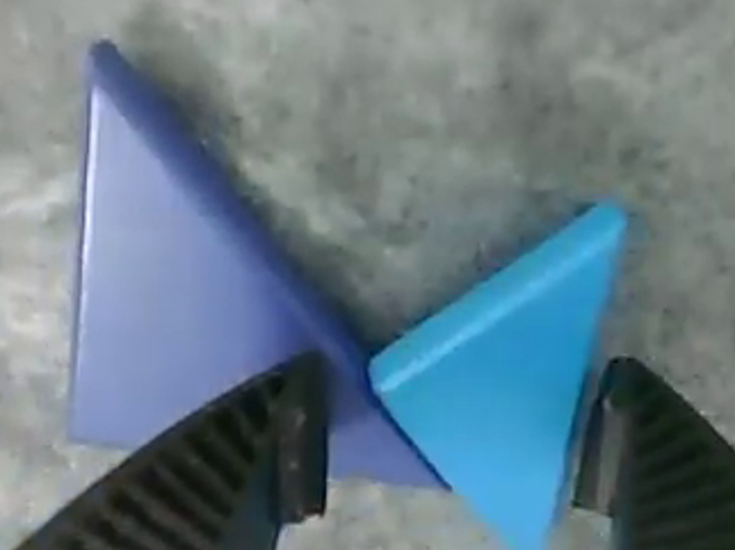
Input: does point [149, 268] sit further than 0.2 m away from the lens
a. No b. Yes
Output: a
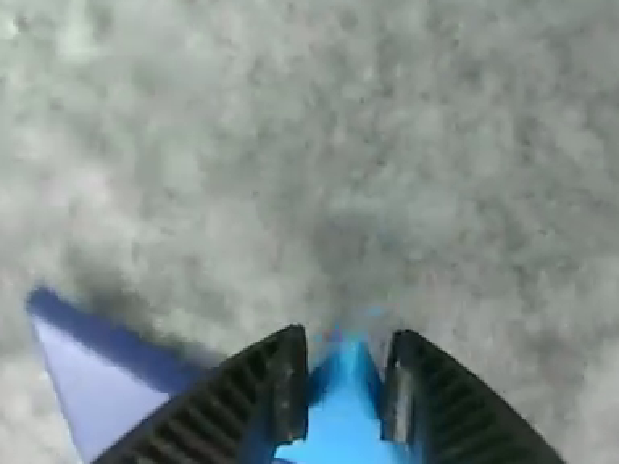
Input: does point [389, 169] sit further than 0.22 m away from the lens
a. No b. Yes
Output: a
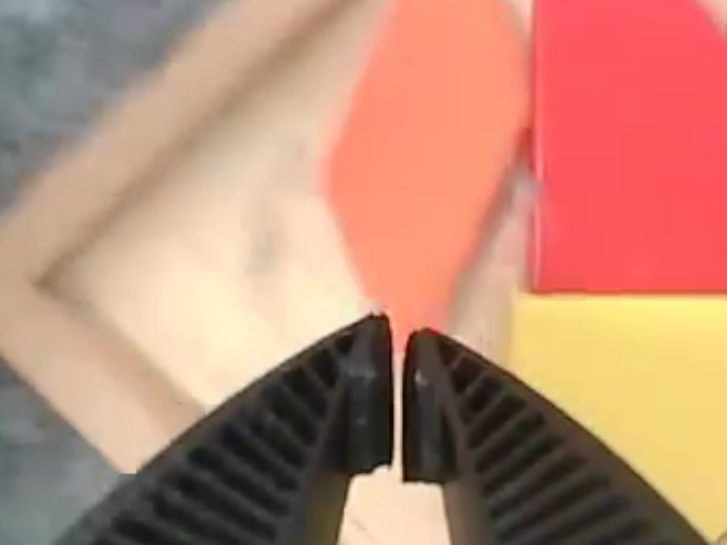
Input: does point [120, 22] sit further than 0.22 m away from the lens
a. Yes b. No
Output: b
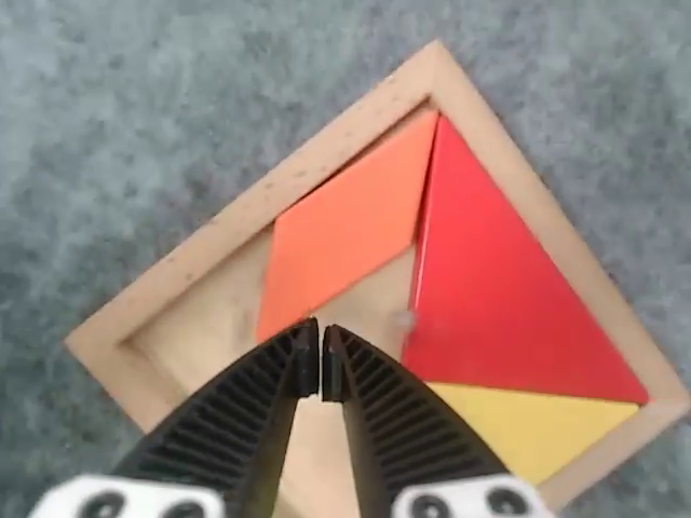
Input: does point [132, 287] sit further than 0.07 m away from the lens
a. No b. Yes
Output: b
